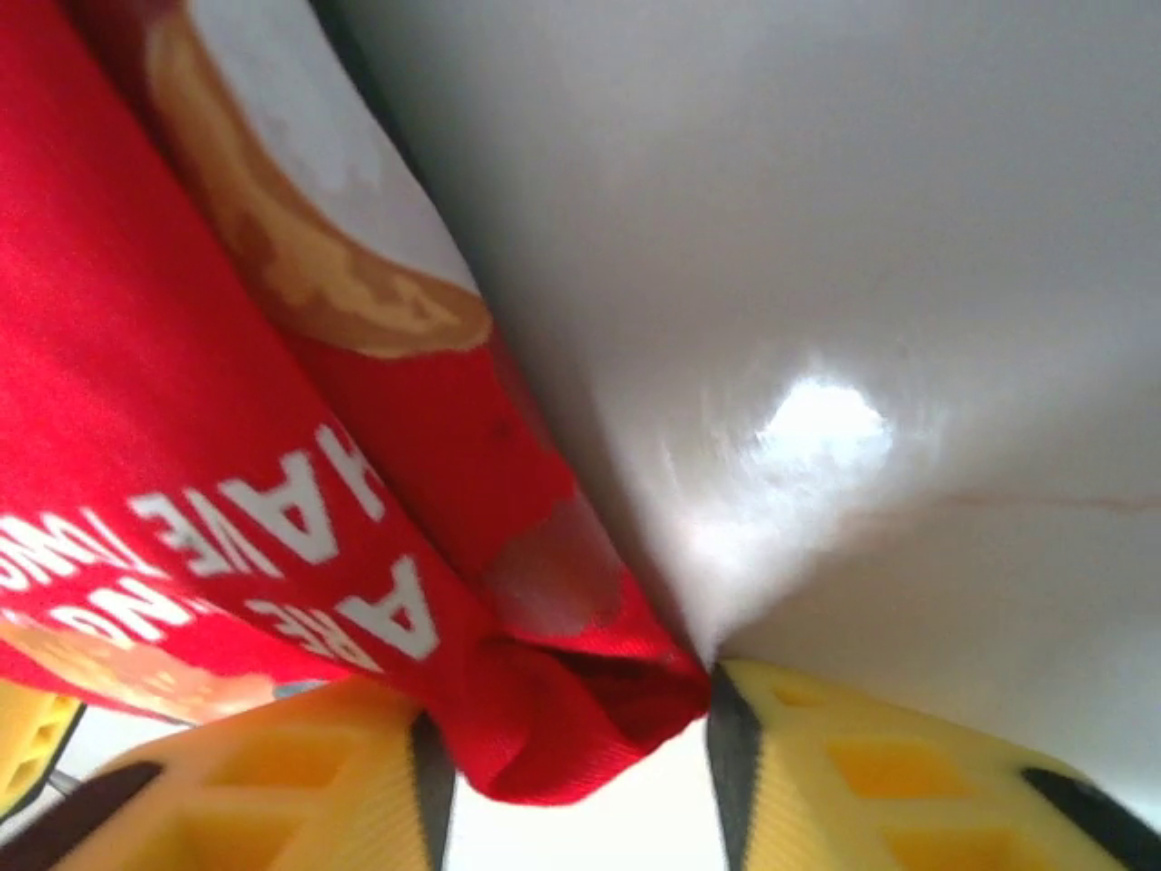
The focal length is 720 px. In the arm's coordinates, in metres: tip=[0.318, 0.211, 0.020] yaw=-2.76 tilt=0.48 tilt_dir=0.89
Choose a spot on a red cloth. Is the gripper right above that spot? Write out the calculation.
Red cloth: at (122, 381)
Spot straight below the gripper: (587, 690)
Gap right in the picture: about -0.031 m
Gap up in the picture: about 0.054 m
Picture right, in the arm's axes = (cos(yaw), sin(yaw)) = (cos(-2.76), sin(-2.76)) = (-0.928, -0.372)
Picture up, in the arm's axes = (-sin(yaw), cos(yaw)) = (0.372, -0.928)
Move = gap right * picture right + gap up * picture up = -0.031 * (-0.928, -0.372) + 0.054 * (0.372, -0.928) = (0.049, -0.039) m
New position = tip + move = (0.318, 0.211) + (0.049, -0.039) = (0.367, 0.172) m
Distance to move = sqrt(0.049^2 + (-0.039)^2) = 0.063 m
Lined up (within 0.02 m)? 0.063 >= 0.02, so no
